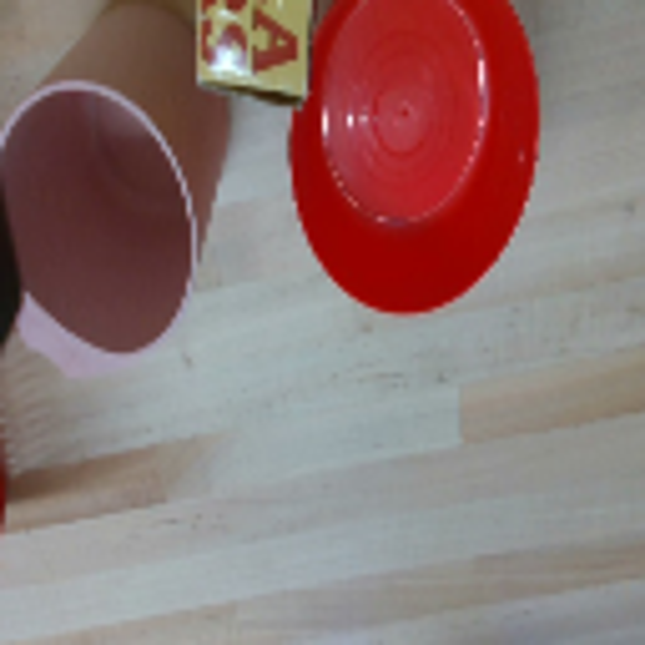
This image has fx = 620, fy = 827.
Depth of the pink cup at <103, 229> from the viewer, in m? about 0.342 metres
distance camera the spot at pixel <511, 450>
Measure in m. about 0.410 metres
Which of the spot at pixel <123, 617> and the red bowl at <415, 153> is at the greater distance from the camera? the spot at pixel <123, 617>
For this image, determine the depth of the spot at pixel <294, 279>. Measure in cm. about 38.0 centimetres
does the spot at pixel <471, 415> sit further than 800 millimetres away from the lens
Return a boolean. false
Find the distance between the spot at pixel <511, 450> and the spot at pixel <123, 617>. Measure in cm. about 30.0 centimetres
